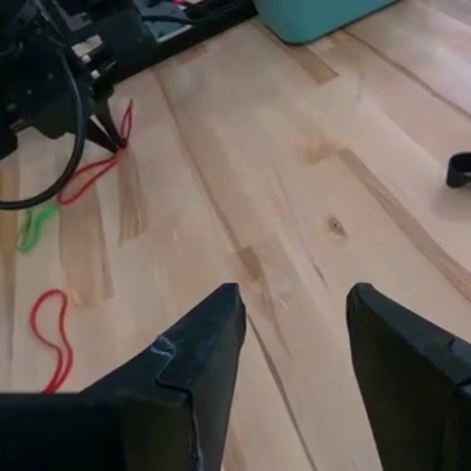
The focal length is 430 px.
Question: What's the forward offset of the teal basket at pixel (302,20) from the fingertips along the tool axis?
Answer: Roughly 15.8 inches

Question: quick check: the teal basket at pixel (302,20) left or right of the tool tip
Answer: Right

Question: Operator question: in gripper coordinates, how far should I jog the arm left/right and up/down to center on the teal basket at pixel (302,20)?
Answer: Right by 1.3 inches, up by 4.2 inches

